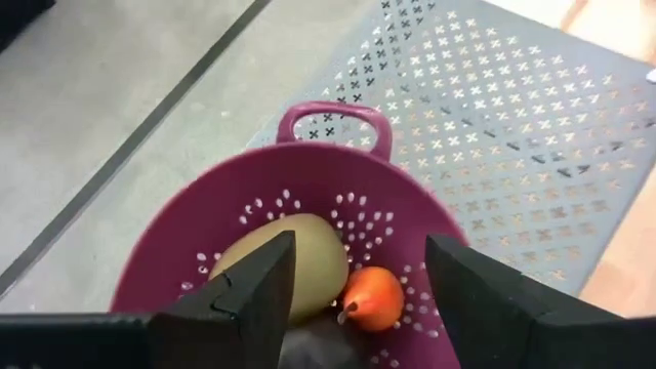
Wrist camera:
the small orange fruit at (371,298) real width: 3 centimeters
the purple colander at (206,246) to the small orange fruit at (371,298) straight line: 9 centimeters
